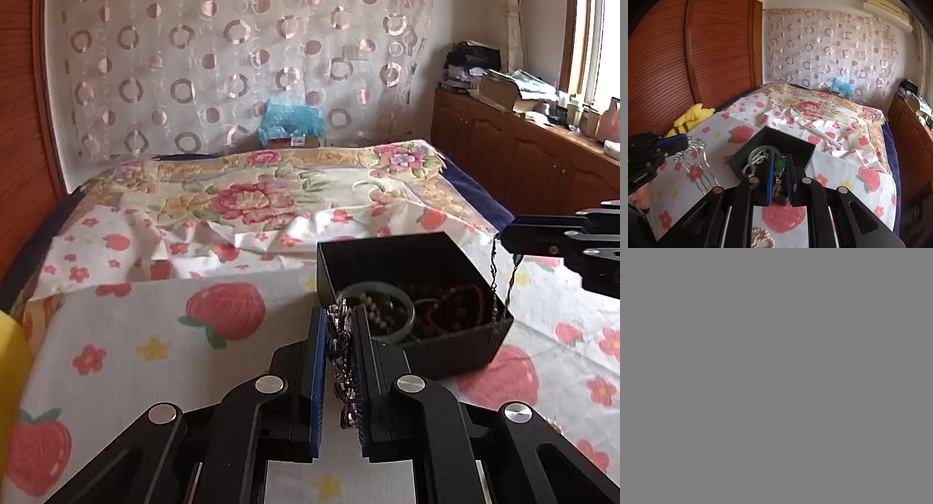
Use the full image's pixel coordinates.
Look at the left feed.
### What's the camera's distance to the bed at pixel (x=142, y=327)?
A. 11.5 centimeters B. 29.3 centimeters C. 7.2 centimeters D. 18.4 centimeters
B. 29.3 centimeters

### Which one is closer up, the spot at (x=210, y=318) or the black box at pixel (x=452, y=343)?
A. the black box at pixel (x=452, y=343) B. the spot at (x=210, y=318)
A. the black box at pixel (x=452, y=343)

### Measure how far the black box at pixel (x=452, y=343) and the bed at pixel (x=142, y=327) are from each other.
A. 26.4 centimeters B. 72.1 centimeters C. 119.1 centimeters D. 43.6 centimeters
A. 26.4 centimeters

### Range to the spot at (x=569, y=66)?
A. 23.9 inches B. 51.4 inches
B. 51.4 inches

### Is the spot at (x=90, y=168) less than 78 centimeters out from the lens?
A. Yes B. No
B. No

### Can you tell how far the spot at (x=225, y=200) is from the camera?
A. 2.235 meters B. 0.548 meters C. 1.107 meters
C. 1.107 meters

